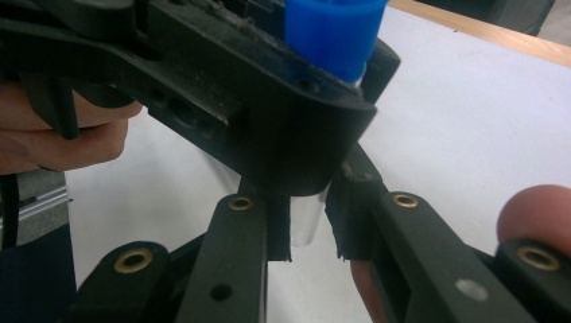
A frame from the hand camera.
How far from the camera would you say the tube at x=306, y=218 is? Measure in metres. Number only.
0.099
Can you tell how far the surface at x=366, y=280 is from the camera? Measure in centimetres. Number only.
8.5
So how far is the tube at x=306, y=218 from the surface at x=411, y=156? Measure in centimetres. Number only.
17.8
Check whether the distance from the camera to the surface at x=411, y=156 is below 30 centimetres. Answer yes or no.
Yes.
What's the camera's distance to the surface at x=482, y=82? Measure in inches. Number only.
12.3
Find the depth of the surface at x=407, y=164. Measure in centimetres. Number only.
23.9
